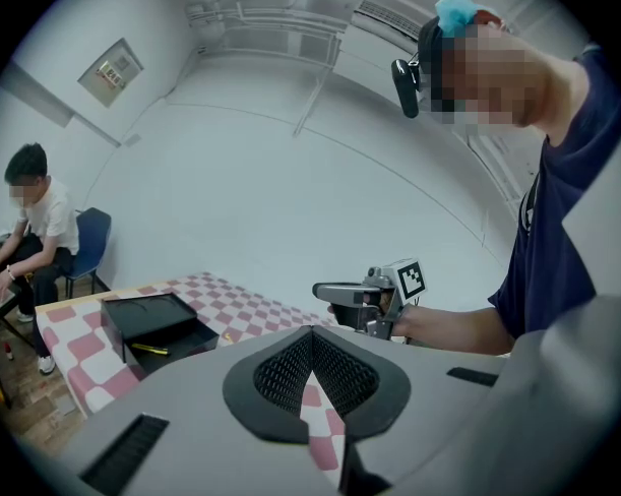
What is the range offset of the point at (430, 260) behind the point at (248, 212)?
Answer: 18.8cm.
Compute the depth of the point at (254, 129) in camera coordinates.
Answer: 105.8cm.
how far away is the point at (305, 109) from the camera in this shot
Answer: 109.4cm.
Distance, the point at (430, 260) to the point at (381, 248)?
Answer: 57.8cm.
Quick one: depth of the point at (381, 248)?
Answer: 115.8cm.
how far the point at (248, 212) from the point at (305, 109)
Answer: 106.7cm.
